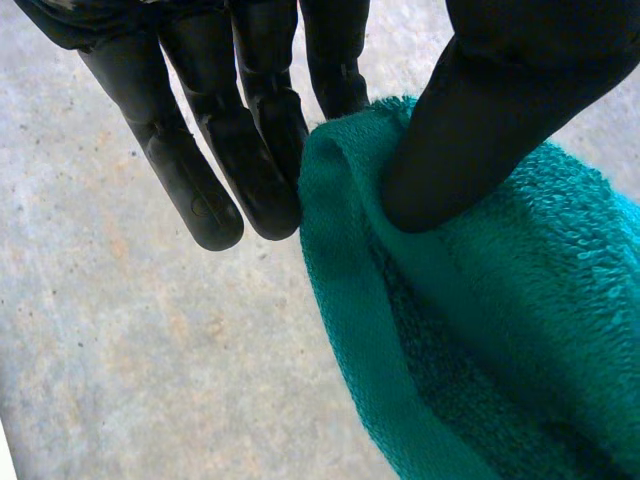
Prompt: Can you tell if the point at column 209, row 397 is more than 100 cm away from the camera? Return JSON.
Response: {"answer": false}

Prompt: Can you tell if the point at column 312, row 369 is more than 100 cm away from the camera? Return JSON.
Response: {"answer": false}

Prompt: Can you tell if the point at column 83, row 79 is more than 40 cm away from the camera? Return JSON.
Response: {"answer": true}

